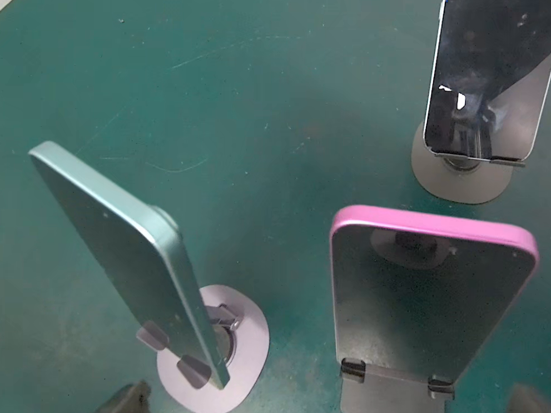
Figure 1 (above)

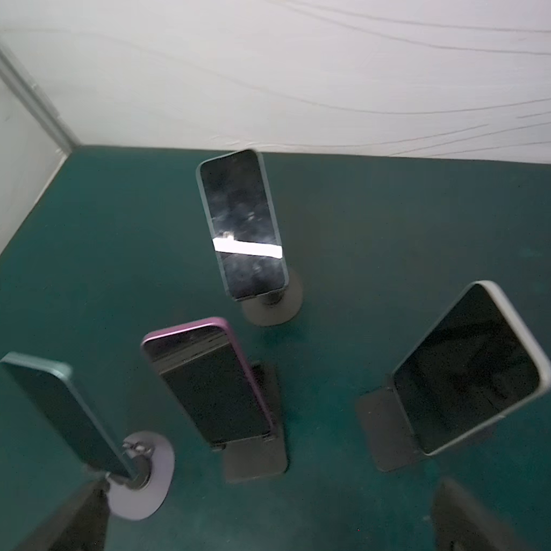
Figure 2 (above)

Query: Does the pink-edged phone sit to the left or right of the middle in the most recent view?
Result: left
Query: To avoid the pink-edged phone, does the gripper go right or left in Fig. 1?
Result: left
